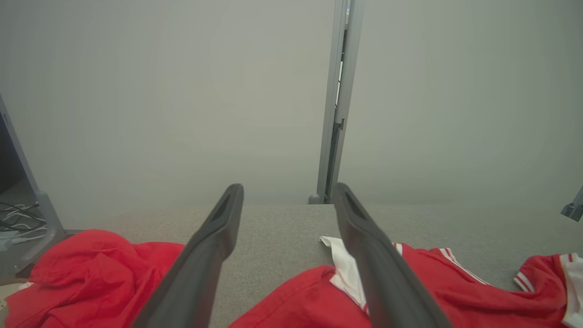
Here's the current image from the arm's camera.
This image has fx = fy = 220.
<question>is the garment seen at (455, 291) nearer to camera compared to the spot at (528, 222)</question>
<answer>Yes</answer>
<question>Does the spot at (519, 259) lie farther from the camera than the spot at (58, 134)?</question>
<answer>No</answer>
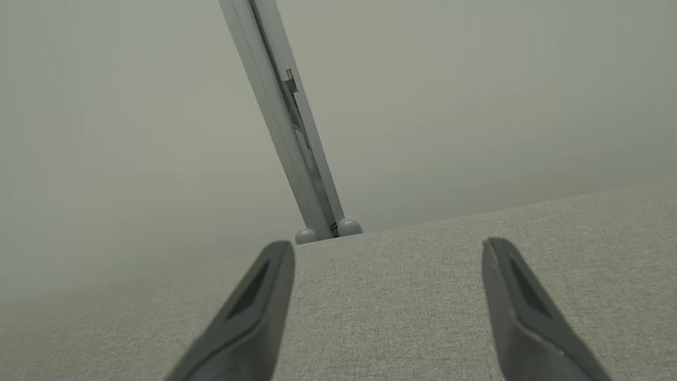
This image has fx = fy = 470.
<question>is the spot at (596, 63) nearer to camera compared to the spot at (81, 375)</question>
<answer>No</answer>
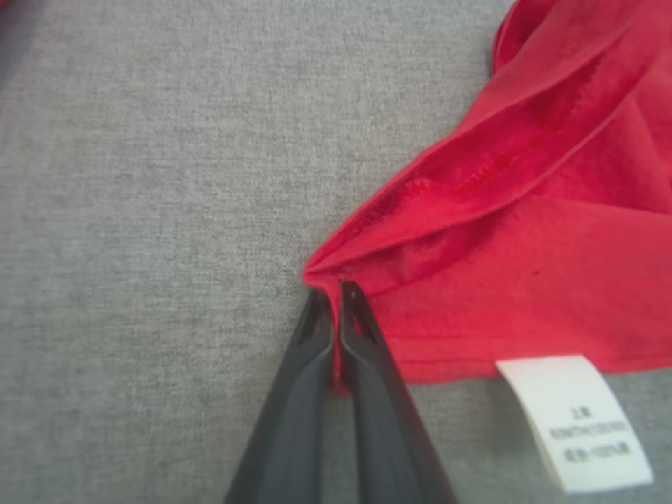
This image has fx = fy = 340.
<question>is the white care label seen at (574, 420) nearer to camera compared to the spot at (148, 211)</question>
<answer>Yes</answer>
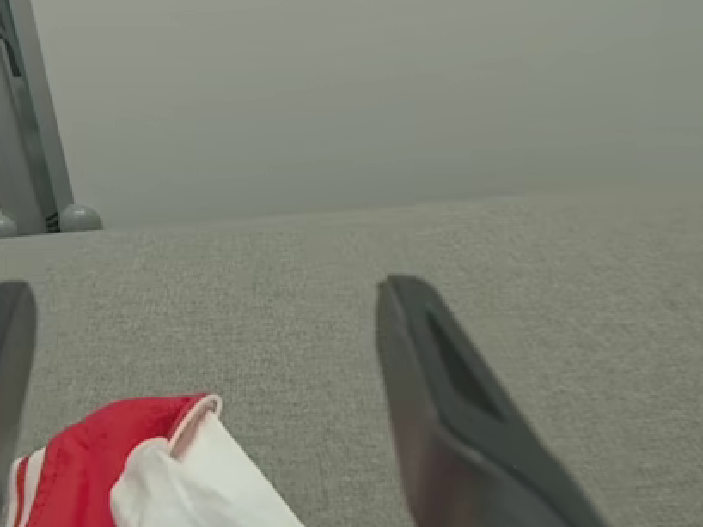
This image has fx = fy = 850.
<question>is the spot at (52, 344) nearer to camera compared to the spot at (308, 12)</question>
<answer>Yes</answer>
